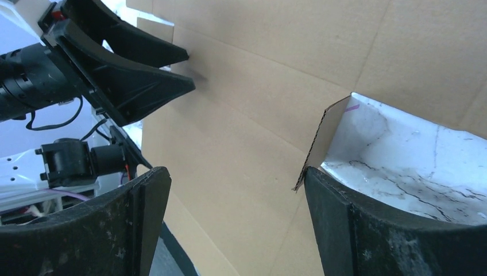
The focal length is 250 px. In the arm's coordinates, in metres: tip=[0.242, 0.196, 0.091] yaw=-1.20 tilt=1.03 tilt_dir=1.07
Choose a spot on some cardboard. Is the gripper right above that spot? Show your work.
Cardboard: at (283, 54)
Spot straight below the gripper: (310, 152)
Gap right in the picture ≈ -0.026 m
Gap up in the picture ≈ 0.079 m
Picture right, in the arm's axes = (cos(yaw), sin(yaw)) = (cos(-1.20), sin(-1.20)) = (0.362, -0.932)
Picture up, in the arm's axes = (-sin(yaw), cos(yaw)) = (0.932, 0.362)
Move = gap right × picture right + gap up × picture up = -0.026 × (0.362, -0.932) + 0.079 × (0.932, 0.362) = (0.064, 0.053) m
Goal = tip + move = (0.242, 0.196) + (0.064, 0.053) = (0.306, 0.249) m
Distance to move = √(0.064² + 0.053²) = 0.083 m
Lined up (within 0.02 m)? 0.083 ≥ 0.02, so no
